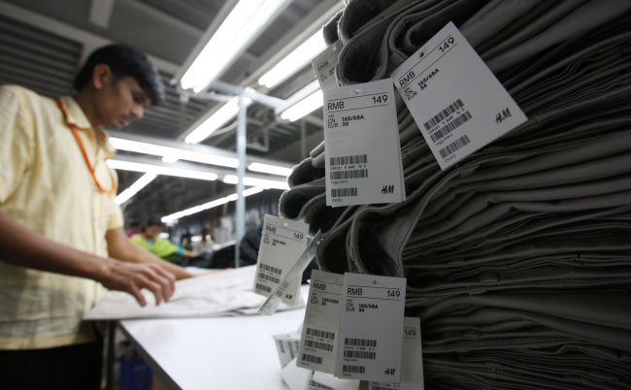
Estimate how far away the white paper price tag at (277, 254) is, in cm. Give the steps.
Edge pixels: (294, 220), (282, 302)
Actual span ~ 12.2 cm
Span in the image = sqrt((294 - 282)**2 + (302 - 220)**2) = 83 px
Focal length ~ 290 px
Depth = focal length * actual span / span in the image = 290 * 12.2 / 83 = 42.6 cm
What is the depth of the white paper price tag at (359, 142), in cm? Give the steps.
Edge pixels: (357, 84), (366, 204)
Actual span ~ 12.9 cm
Span in the image = sqrt((366 - 357)**2 + (204 - 84)**2) = 120 px
Depth = focal length * actual span / span in the image = 290 * 12.9 / 120 = 31.2 cm
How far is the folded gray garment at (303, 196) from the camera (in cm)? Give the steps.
Edge pixels: (282, 217), (324, 177)
Actual span ~ 8.2 cm
Span in the image = sqrt((324 - 282)**2 + (217 - 177)**2) = 58 px
Depth = focal length * actual span / span in the image = 290 * 8.2 / 58 = 41.0 cm
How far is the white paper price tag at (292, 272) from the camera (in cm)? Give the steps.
Edge pixels: (321, 234), (262, 315)
Actual span ~ 12.5 cm
Span in the image = sqrt((321 - 262)**2 + (315 - 234)**2) = 100 px
Depth = focal length * actual span / span in the image = 290 * 12.5 / 100 = 36.2 cm
